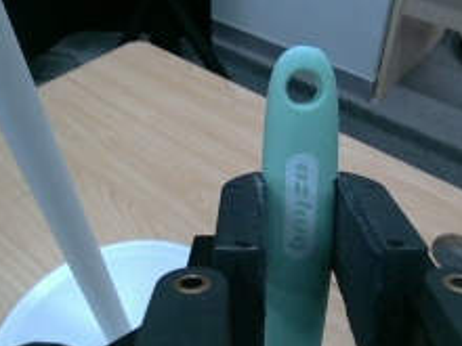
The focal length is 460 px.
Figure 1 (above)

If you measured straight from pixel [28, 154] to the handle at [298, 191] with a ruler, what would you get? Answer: approximately 14.0cm
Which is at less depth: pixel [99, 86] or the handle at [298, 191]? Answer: the handle at [298, 191]
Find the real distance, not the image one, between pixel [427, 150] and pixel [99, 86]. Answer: approximately 113.7cm
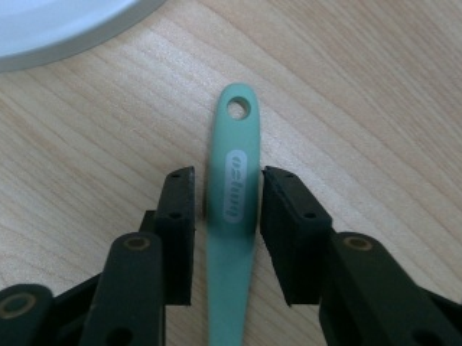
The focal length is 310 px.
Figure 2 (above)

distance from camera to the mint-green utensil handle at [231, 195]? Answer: approximately 9.2cm
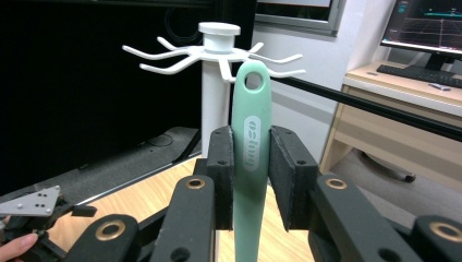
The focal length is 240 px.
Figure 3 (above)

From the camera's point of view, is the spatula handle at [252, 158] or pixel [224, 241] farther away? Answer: pixel [224, 241]
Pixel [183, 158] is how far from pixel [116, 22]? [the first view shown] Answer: approximately 152.2cm
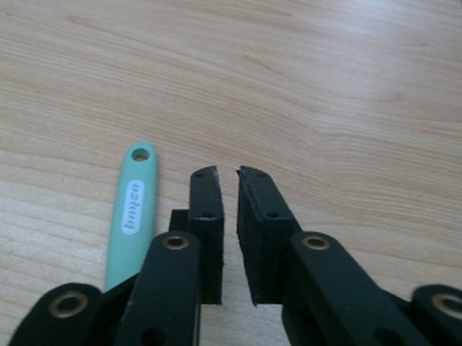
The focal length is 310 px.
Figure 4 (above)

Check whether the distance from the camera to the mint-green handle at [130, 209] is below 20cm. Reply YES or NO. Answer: YES
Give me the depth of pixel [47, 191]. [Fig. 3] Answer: approximately 38.6cm
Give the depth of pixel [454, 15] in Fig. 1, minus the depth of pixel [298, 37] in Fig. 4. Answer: 106.3cm
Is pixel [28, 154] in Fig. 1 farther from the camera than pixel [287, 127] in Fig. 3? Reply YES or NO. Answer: NO
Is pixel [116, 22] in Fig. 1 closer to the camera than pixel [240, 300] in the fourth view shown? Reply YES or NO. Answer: NO
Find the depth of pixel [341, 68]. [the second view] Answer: approximately 11.7cm
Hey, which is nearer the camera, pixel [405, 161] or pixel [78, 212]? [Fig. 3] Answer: pixel [78, 212]
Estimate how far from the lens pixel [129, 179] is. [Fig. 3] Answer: approximately 146.7cm
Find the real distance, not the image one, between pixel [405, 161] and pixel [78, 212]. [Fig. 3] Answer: approximately 144.0cm
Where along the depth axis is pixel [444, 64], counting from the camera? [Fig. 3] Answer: approximately 141.4cm
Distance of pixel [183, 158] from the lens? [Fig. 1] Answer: approximately 52.1cm
